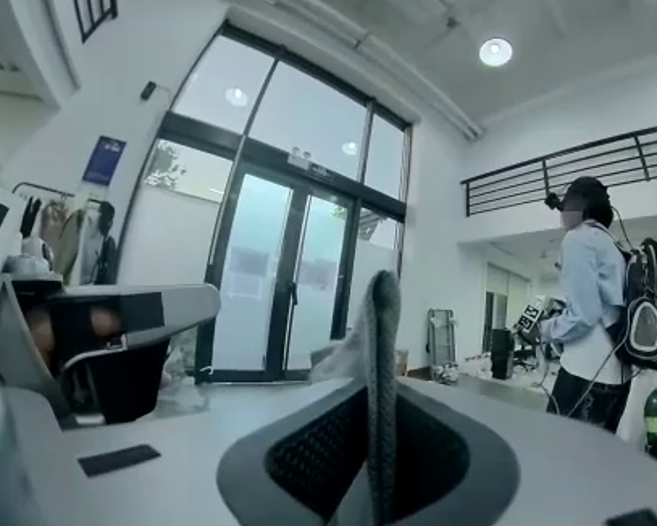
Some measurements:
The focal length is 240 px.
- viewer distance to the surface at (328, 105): 3.26 meters
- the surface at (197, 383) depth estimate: 2.30 meters
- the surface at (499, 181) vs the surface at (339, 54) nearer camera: the surface at (339, 54)
